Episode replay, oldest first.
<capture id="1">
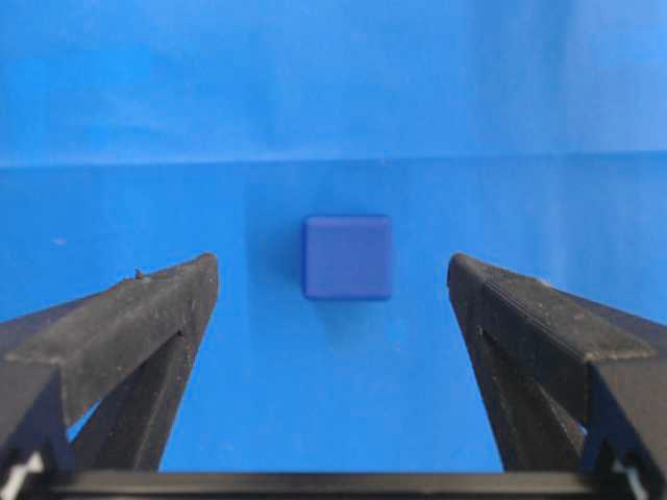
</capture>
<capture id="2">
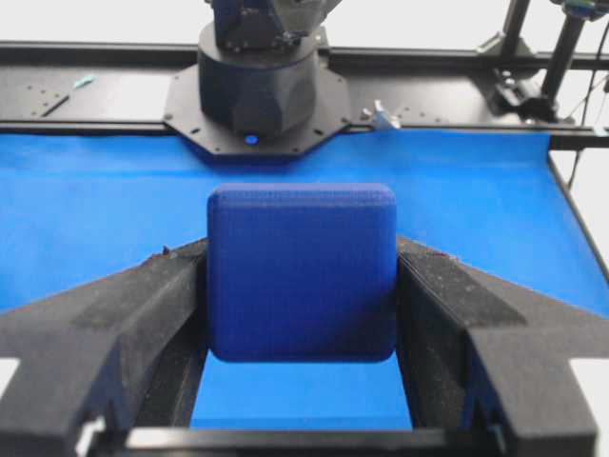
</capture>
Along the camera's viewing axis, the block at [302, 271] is 13 cm out.
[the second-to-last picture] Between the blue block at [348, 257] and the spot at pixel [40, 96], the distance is 18 cm.
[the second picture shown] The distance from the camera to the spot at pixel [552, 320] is 9 cm.
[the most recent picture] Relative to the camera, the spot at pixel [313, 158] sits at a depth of 62 cm.
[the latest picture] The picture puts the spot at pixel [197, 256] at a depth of 14 cm.
